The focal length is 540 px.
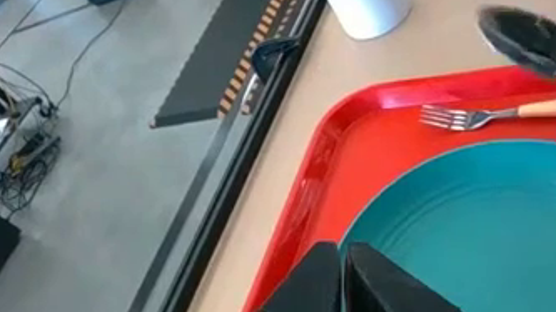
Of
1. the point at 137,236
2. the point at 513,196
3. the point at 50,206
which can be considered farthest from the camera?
the point at 50,206

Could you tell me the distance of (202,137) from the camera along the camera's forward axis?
257.1 cm

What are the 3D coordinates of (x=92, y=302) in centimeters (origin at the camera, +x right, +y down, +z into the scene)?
(-75.9, 60.4, 221.6)

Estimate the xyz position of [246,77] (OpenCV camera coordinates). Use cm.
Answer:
(-15.5, -38.6, 269.3)

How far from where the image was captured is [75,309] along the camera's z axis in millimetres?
2253

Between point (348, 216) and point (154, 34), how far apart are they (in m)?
3.342

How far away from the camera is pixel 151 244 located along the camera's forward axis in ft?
7.437

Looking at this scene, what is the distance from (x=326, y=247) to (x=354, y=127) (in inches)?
20.15

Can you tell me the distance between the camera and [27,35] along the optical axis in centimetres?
519.4

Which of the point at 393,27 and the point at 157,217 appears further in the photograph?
the point at 157,217

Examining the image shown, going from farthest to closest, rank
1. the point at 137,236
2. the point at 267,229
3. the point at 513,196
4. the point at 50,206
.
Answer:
the point at 50,206 → the point at 137,236 → the point at 267,229 → the point at 513,196

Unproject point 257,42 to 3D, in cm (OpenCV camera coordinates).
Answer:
(-10.2, -58.8, 282.9)

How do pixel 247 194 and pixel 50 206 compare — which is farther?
pixel 50 206

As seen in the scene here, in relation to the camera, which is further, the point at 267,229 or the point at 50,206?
the point at 50,206

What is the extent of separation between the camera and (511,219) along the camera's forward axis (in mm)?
416

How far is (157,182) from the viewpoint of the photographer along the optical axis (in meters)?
2.540

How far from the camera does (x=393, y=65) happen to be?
0.641m

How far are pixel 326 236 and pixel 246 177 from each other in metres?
0.162

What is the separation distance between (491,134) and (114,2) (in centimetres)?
445.2

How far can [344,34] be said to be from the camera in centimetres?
73.8

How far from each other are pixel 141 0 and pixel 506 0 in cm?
390.5

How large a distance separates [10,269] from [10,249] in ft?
0.540

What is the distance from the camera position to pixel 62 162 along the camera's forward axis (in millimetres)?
3212
